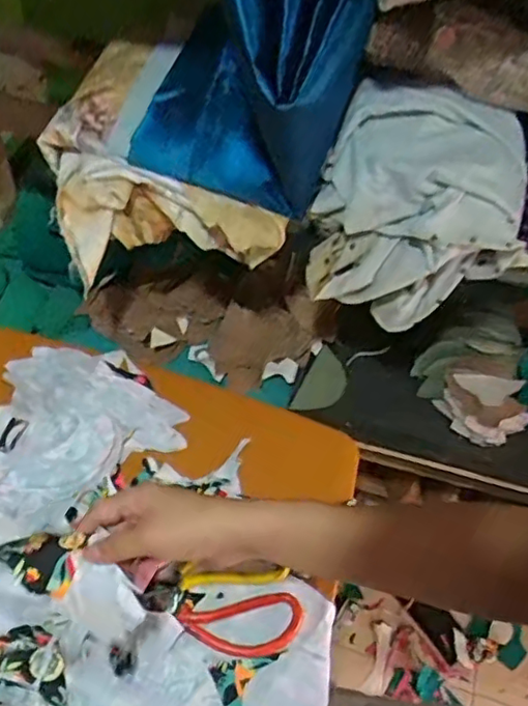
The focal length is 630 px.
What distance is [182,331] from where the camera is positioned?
86.0 cm

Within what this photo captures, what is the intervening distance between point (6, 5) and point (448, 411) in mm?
856

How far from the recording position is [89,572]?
410mm

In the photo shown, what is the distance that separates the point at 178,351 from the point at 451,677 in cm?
85.1

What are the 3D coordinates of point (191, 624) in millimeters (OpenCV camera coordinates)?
(-64, 238, 522)

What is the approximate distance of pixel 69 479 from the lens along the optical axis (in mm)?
596

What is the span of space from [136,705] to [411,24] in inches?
23.80

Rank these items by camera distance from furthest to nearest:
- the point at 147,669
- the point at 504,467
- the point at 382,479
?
1. the point at 382,479
2. the point at 504,467
3. the point at 147,669

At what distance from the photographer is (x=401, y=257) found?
614 mm

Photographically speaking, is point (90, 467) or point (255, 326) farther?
point (255, 326)

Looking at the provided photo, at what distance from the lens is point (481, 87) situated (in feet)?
2.02

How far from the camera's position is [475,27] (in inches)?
22.71

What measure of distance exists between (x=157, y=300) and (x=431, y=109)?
42.3 centimetres

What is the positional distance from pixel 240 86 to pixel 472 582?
1.433 ft

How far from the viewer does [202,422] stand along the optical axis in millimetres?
709

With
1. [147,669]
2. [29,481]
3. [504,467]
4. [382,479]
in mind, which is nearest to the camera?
[147,669]

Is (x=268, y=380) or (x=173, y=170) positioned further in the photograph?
(x=268, y=380)

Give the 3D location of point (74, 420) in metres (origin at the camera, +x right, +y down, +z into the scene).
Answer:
(-0.197, 0.070, 0.633)

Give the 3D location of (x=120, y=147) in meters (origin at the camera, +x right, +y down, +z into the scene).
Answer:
(-0.135, -0.187, 0.608)

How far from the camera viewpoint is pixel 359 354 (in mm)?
845

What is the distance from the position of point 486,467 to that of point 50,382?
1.736ft

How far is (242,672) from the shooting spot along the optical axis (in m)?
0.51

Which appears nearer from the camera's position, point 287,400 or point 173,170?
point 173,170
